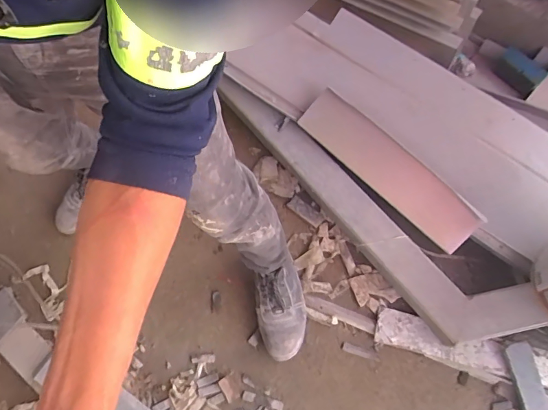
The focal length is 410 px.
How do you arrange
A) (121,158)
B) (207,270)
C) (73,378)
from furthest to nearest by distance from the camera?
(207,270) > (121,158) > (73,378)

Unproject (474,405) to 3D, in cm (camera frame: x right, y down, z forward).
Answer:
(48.8, 48.8, 100.2)

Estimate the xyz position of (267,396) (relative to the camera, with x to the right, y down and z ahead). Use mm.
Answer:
(-16, 472, 1015)

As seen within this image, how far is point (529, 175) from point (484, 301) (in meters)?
0.365

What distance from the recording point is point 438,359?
1.035 metres

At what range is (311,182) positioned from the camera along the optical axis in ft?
3.796

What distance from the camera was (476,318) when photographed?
0.945m

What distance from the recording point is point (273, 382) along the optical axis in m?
1.028

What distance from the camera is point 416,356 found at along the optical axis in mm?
1043

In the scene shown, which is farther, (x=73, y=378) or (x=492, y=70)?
(x=492, y=70)

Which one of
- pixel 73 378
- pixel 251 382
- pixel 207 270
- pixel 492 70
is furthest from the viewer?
pixel 492 70

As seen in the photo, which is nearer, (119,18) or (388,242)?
(119,18)

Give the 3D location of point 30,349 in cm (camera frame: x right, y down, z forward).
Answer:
(-63.8, 37.9, 108.1)

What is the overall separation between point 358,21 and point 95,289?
1214 millimetres

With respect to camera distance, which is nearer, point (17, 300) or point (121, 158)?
point (121, 158)

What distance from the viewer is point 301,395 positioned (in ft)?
3.330

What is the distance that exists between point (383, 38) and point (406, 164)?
439 millimetres

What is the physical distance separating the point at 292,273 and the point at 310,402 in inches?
12.46

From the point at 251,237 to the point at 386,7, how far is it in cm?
89.3

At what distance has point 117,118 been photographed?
1.051 feet

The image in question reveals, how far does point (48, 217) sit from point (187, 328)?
555 millimetres

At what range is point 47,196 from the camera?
125.8 centimetres

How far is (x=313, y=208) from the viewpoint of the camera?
3.952 feet
